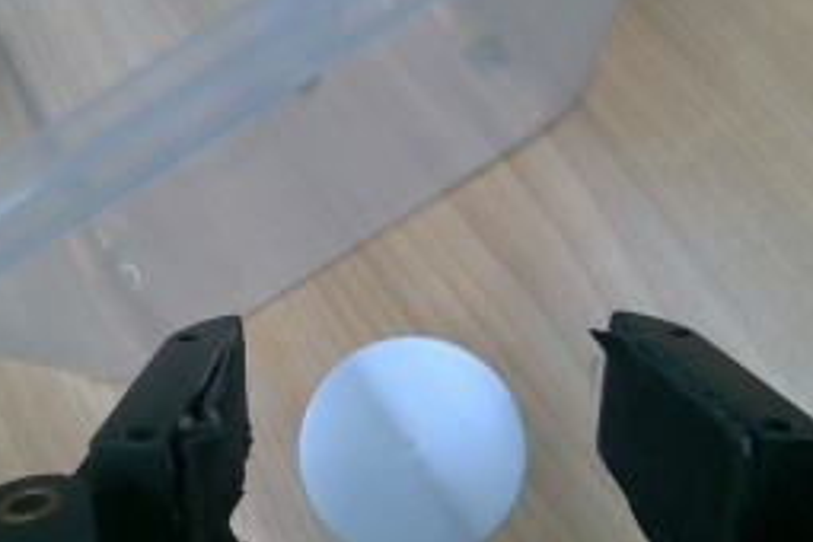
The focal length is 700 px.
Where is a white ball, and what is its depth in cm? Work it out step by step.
Position in the image: (412, 428)
Edge pixels: (301, 452), (524, 452)
Size in the image = 524 - 301 = 223 px
Real size ≈ 3.9 cm
Depth = focal length · real size / size in the image = 700 · 3.9 / 223 = 12.2 cm
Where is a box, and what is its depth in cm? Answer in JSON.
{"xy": [11, 119], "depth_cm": 20.5}
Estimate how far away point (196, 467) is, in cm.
7.5
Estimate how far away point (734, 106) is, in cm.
18.8
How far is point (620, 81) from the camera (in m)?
0.192
